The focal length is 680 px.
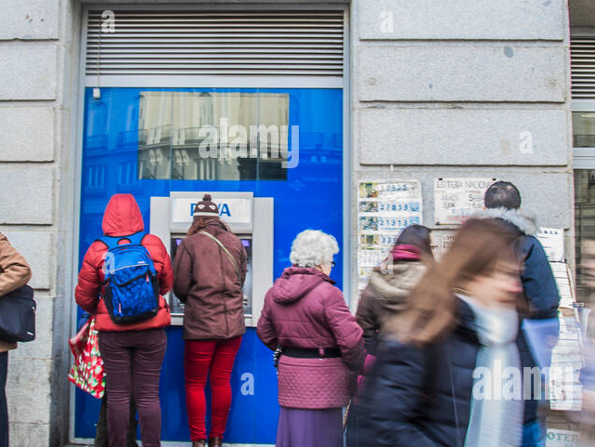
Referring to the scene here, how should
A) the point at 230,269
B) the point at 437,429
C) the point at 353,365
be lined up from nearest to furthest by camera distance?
the point at 437,429
the point at 353,365
the point at 230,269

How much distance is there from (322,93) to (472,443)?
3.70m

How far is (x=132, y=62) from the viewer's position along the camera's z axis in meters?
5.90

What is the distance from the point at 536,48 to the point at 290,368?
3.36 meters

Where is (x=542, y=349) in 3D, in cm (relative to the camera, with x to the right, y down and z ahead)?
(132, 68, 382)

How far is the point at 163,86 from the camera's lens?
19.3 feet

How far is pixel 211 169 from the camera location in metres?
5.83

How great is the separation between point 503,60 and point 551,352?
2.37m

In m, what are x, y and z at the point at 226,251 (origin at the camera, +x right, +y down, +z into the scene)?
(-0.56, 0.21, 5.31)

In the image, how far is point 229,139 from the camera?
5851mm

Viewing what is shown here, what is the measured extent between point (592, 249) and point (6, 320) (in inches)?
182

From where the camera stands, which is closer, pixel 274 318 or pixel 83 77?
pixel 274 318

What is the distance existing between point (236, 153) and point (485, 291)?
135 inches

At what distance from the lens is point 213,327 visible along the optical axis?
5240 millimetres

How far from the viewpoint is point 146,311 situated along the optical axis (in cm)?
476

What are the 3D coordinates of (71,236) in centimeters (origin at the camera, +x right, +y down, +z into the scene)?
(-195, 11, 572)

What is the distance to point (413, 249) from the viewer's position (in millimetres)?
4158

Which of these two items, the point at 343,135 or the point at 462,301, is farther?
the point at 343,135

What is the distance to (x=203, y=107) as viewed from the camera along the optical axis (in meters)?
5.89

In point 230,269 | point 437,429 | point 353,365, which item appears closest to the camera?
point 437,429

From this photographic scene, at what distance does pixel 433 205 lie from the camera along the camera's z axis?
551 cm

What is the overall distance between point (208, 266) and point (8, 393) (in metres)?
1.92

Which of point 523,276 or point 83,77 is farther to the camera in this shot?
point 83,77
